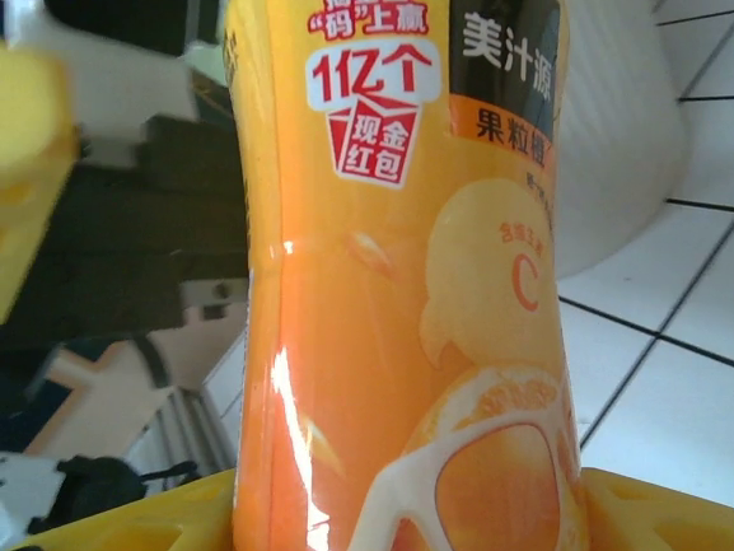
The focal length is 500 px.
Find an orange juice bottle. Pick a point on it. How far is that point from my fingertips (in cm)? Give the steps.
Where the fingertips would meet: pixel (417, 495), depth ≈ 9.3 cm
Orange juice bottle: pixel (408, 472), depth ≈ 5.6 cm
Ahead = object depth - fingertip depth = 5.6 - 9.3 = -3.7 cm
Right of the fingertips ≈ -0.2 cm
Down from the fingertips ≈ -1.6 cm
Distance = √(ahead² + right² + down²) = √((-3.7)² + (-0.2)² + (-1.6)²) = 4.0 cm
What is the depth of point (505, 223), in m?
0.07
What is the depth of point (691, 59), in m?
0.43
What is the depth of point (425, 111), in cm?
6.2
